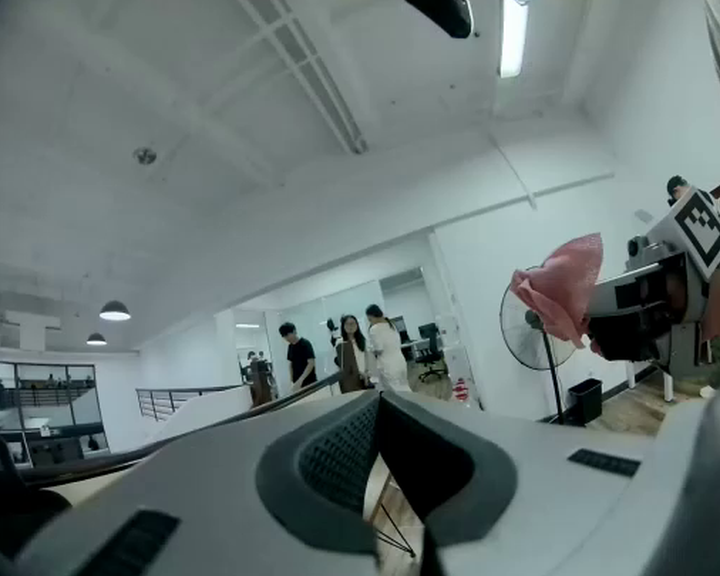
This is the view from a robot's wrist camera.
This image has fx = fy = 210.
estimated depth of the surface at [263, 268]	105.9 inches.
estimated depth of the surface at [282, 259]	101.9 inches.
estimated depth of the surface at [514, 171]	67.4 inches.
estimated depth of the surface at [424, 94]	68.3 inches.
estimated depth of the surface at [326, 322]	174.7 inches.
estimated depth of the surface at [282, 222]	104.9 inches.
